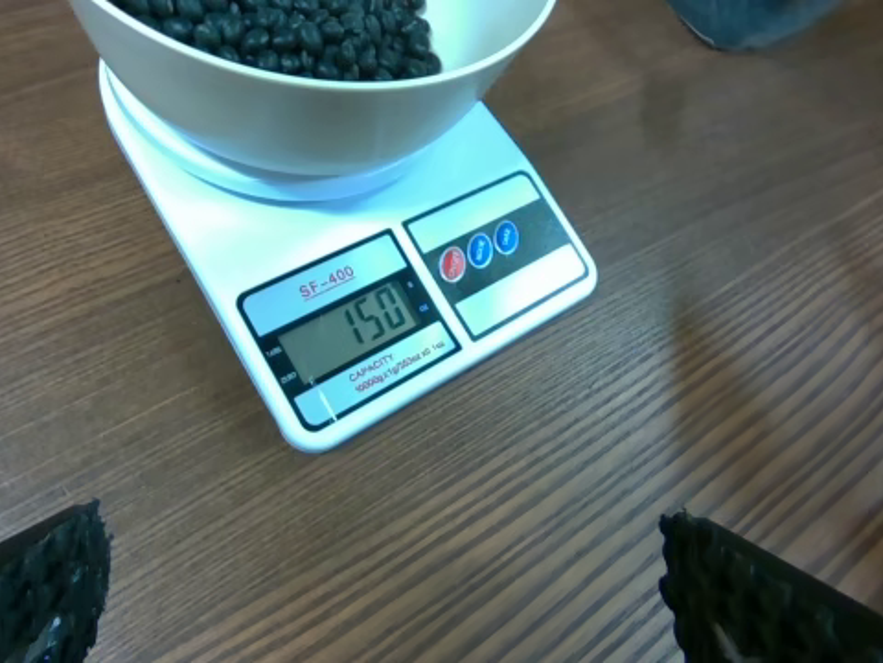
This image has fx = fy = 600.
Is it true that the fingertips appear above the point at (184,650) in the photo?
Yes.
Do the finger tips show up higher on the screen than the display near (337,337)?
No.
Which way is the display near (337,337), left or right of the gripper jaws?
Left.
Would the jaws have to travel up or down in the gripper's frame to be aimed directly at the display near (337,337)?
Down.
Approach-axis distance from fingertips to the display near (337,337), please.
12.4 centimetres.
